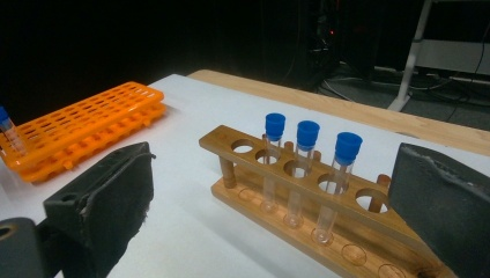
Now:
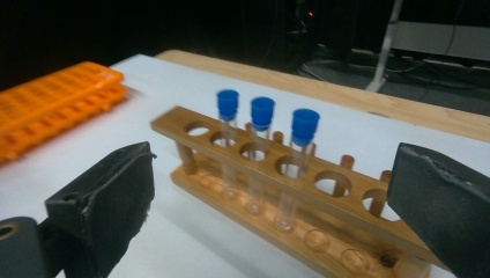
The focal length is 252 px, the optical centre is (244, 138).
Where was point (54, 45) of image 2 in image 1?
[94, 64]
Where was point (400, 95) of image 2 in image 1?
[425, 113]
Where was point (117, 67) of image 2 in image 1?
[155, 86]
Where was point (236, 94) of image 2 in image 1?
[283, 117]
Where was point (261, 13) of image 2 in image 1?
[284, 33]
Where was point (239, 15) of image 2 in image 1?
[262, 35]
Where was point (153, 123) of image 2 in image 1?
[200, 140]
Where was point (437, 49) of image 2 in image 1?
[465, 67]
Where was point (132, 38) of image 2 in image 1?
[161, 57]
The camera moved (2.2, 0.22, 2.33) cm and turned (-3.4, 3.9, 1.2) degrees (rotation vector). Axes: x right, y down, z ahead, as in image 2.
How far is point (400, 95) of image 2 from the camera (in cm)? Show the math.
Same point in image 1: (425, 113)
Lens distortion: small
Corrected for the turn = (425, 113) rotated by (3.4, -3.9, -1.2) degrees = (401, 96)
Shift in x = 401 - 400 = 1 px, too small to triangulate
Depth by eye ≈ 153.0 cm
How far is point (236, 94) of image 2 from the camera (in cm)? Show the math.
Same point in image 1: (283, 117)
Lens distortion: small
Corrected for the turn = (283, 117) rotated by (3.4, -3.9, -1.2) degrees = (265, 101)
Shift in x = 265 - 236 = 29 px
Pixels from centre = 265 - 244 = 21 px
Depth = (focal length * move right - pixels from centre * move ahead) / shift = (252 * 2.2 - 21 * 2.33) / 29 = (554.4 - 48.93) / 29 = 505.47 / 29 = 17.4 cm
